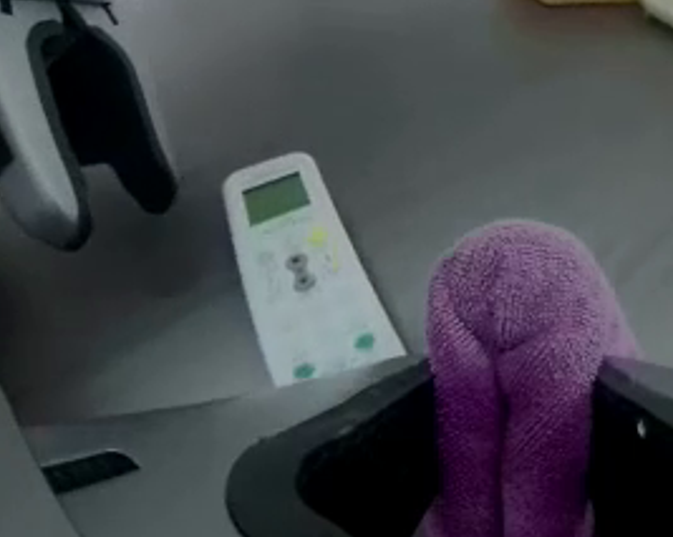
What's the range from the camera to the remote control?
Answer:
About 17.9 centimeters.
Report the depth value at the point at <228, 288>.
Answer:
About 20.4 centimeters.
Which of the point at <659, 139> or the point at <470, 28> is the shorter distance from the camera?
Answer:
The point at <659, 139>.
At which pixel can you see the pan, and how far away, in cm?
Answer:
No pan in this image.
